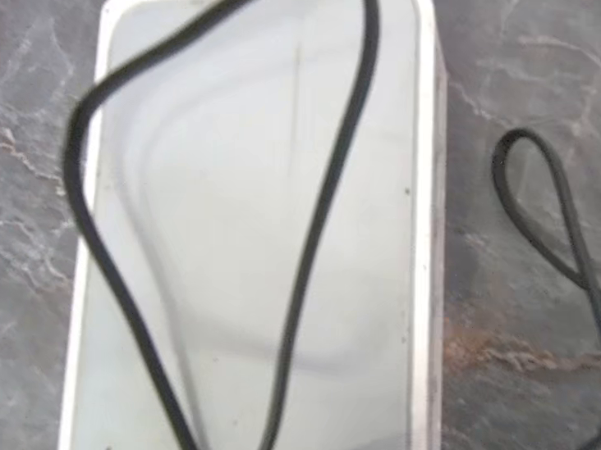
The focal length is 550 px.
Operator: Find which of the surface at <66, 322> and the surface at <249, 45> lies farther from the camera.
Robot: The surface at <66, 322> is further.
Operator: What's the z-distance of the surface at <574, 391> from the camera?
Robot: Depth: 3.9 in.
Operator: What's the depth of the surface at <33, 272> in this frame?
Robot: Around 5.9 in.
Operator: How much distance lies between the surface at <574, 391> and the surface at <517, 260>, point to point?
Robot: 1.1 in or so.
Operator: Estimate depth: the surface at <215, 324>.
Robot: Close to 4.2 in.
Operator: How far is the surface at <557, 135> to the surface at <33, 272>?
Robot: 5.0 in or so.
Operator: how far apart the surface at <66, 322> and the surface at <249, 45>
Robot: Best guess: 3.0 in.
